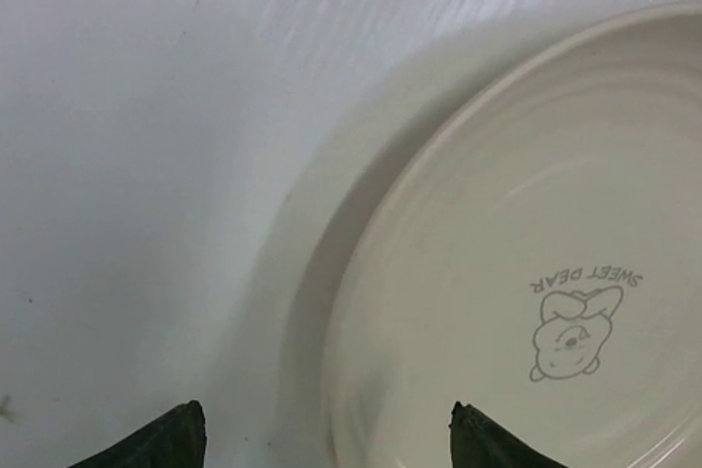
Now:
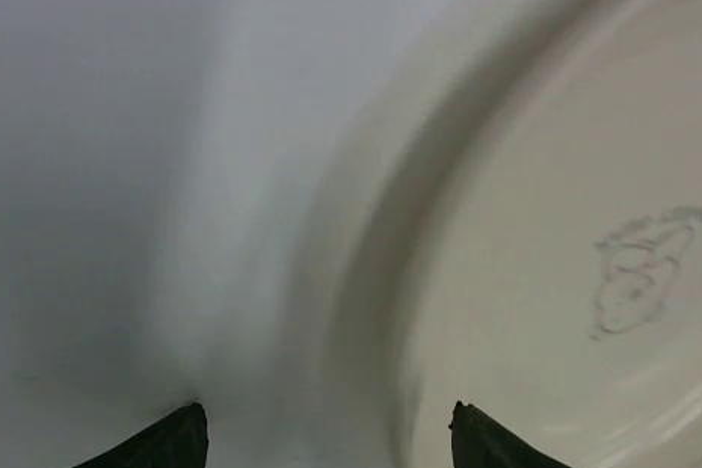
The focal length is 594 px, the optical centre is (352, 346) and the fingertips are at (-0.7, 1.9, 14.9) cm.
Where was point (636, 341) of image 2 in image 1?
[576, 390]
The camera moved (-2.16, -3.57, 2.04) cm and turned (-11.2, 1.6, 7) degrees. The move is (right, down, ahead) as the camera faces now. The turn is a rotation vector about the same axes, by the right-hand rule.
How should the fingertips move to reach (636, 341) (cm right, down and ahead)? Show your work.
Same point in image 1: (576, 390)
Lens distortion: small
With the camera's turn undone = (576, 390) rotated by (11.2, -1.6, -7) degrees = (556, 247)
Disparity in y = 247 - 341 = -94 px
Pixels from centre = 247 - 346 = -99 px
Depth = (focal length × move down - pixels from centre × move ahead) / disparity = (594 × (-3.57) - (-99) × 2.04) / (-94) = (-2120.58 - (-201.96)) / (-94) = -1918.62 / (-94) = 20.4 cm
Right of the camera = (x - centre x) × depth / focal length = (636 - 352) × 20.4 / 594 = 9.8 cm
Down from the camera = (y - centre y) × depth / focal length = (341 - 346) × 20.4 / 594 = -0.2 cm
From the fingertips = (right, down, depth) - fingertips = (9.8, -0.2, 20.4) - (-0.7, 1.9, 14.9) = (10.5, -2.1, 5.5) cm
Between the fingers? no
